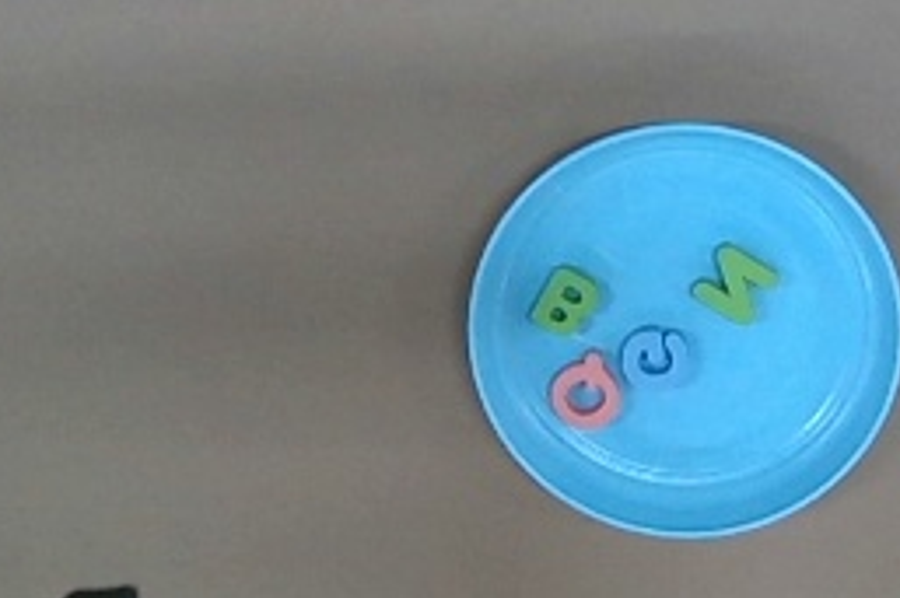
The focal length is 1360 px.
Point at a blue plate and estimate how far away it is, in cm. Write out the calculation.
Location: (807, 400)
Edges: (686, 124), (686, 536)
Size in pixels = 536 − 124 = 412 px
Actual size ≈ 19.7 cm
Depth = focal length × actual size / size in pixels = 1360 × 19.7 / 412 = 65.0 cm
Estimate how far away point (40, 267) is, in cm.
64.8
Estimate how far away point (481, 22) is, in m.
0.62
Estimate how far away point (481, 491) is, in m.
0.66
